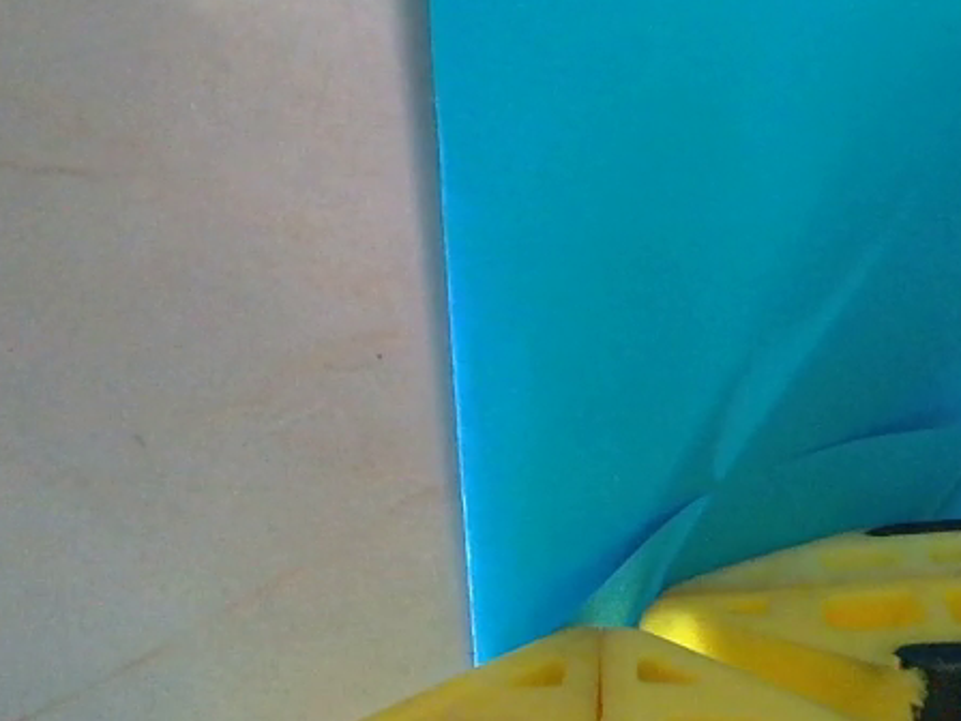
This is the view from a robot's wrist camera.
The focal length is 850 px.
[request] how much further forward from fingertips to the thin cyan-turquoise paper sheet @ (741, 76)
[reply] around 0.026 meters
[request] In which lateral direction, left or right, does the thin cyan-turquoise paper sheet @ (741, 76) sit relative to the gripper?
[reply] right
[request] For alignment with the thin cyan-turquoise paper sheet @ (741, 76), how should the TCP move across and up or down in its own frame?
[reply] 0.015 meters to the right and 0.060 meters up
